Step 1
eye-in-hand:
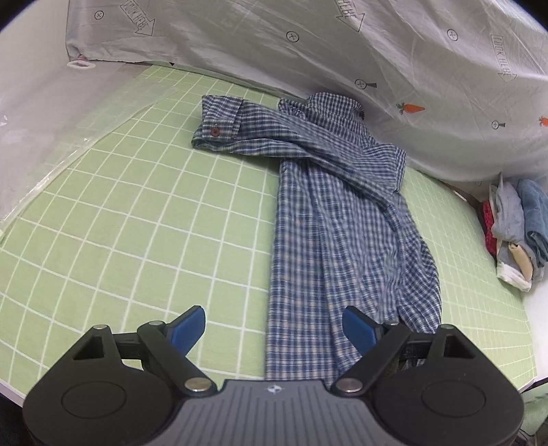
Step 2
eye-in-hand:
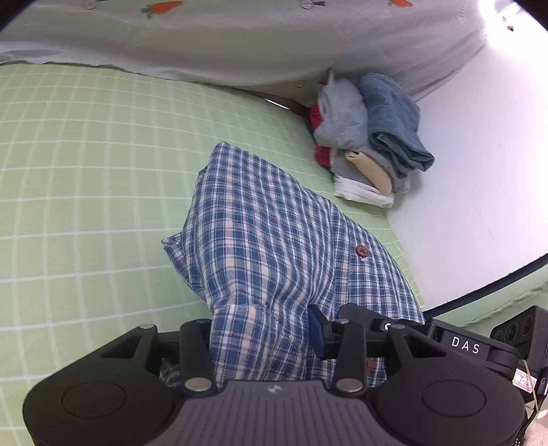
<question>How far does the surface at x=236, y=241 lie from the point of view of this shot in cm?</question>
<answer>around 12.8 cm</answer>
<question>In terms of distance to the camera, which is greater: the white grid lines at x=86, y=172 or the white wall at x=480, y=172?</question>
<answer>the white wall</answer>
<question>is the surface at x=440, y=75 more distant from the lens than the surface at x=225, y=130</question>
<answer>yes</answer>
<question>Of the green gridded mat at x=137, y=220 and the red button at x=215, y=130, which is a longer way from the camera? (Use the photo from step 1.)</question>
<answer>the red button</answer>
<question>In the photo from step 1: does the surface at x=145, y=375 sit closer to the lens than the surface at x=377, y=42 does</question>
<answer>yes</answer>
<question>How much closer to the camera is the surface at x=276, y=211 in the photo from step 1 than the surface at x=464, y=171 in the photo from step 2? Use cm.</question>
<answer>22.4 cm</answer>
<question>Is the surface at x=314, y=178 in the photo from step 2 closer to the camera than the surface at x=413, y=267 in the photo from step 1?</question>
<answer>no</answer>
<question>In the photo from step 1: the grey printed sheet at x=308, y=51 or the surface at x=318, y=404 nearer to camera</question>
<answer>the surface at x=318, y=404</answer>
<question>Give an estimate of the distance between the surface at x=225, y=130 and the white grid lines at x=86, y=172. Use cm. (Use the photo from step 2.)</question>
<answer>around 28.3 cm</answer>
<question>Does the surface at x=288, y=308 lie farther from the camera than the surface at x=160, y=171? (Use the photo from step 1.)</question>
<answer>no</answer>
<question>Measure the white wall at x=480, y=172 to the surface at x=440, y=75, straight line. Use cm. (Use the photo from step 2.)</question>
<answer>around 33.3 cm</answer>
